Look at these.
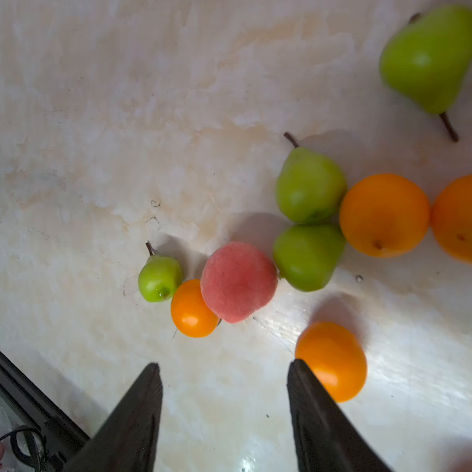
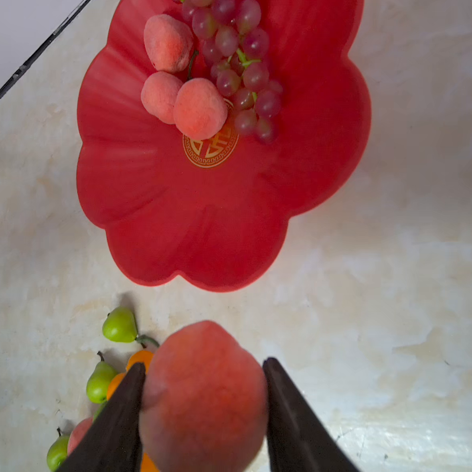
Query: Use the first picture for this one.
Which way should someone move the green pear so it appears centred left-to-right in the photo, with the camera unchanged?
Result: left
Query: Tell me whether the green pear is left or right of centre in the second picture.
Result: left
